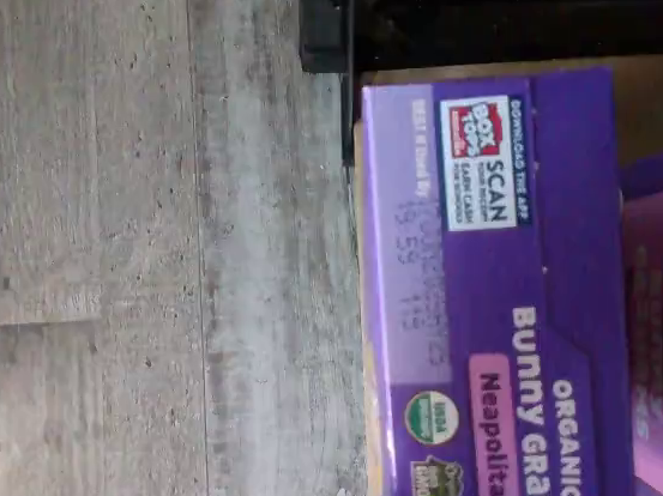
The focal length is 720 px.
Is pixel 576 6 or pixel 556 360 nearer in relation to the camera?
pixel 556 360

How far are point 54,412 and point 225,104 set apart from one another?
0.20 meters

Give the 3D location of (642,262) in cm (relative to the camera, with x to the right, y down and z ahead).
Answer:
(11.4, 0.5, 26.8)

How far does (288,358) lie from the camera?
1.331 feet

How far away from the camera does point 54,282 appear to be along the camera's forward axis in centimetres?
40.9

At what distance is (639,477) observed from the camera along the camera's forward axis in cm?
27.2

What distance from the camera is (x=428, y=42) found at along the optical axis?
0.974 ft

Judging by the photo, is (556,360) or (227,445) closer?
(556,360)

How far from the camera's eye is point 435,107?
13.6cm

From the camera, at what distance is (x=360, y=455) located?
0.40m

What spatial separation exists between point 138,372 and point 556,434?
313 millimetres

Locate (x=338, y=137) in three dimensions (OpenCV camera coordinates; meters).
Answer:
(0.004, -0.064, 0.415)

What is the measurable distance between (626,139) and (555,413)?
0.24 m

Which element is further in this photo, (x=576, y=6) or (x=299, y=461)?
(x=299, y=461)

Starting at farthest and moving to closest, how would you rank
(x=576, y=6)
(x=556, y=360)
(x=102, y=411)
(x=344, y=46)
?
(x=102, y=411) > (x=344, y=46) > (x=576, y=6) > (x=556, y=360)

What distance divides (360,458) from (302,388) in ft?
0.16

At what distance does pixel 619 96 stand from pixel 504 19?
0.09m

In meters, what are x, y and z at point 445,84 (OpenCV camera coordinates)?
(0.021, -0.031, 0.136)

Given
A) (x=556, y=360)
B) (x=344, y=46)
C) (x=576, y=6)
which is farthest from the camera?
(x=344, y=46)

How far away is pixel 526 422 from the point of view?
132 millimetres

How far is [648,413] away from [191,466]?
24.4cm

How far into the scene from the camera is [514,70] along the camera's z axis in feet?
1.11

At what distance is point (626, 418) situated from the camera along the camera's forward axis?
13.2 centimetres
